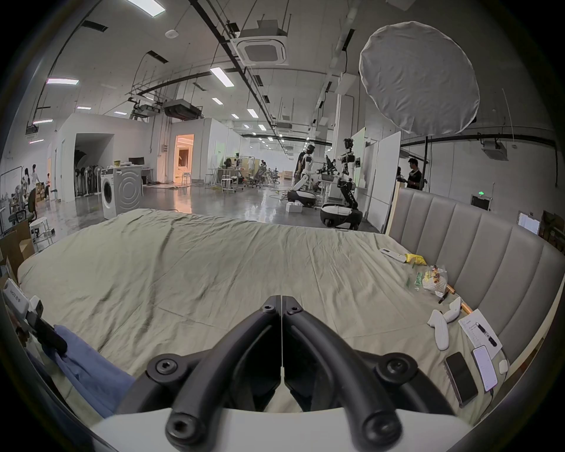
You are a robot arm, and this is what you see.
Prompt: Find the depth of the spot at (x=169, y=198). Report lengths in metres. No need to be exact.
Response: roughly 3.96 metres

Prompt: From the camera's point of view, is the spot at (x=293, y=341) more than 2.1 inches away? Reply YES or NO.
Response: YES

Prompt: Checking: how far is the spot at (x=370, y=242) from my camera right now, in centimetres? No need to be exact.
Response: roughly 88 centimetres

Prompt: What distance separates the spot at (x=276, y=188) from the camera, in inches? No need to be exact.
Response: roughly 258 inches

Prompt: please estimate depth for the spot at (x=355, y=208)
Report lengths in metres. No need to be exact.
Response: roughly 2.73 metres

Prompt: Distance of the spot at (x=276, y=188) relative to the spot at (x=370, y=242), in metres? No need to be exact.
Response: roughly 5.94 metres

